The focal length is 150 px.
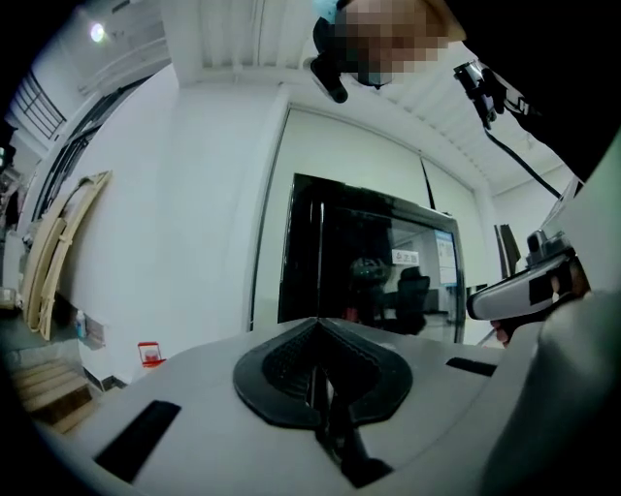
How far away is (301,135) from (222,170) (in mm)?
767

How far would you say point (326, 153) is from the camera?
1108 mm

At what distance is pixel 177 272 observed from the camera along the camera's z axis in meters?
0.587

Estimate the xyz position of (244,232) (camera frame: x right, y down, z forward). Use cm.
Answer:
(-34.4, -7.8, 69.7)

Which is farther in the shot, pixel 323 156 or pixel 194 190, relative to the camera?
pixel 323 156

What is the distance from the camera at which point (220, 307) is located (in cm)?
62.1

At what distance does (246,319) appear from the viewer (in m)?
0.676

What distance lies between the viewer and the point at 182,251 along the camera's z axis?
0.613m

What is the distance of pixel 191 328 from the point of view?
56.2 cm

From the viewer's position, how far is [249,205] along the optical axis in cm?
73.6

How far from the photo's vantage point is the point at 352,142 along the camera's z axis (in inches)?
47.90

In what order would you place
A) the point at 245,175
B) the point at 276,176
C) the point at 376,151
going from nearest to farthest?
1. the point at 245,175
2. the point at 276,176
3. the point at 376,151

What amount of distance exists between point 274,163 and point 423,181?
1655 mm

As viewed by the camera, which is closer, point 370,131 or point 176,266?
point 176,266

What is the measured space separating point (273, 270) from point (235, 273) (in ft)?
0.700

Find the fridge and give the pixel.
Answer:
[369,271]

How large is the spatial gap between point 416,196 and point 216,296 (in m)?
1.879

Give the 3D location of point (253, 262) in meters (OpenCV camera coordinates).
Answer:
(-0.311, 0.078, 0.746)
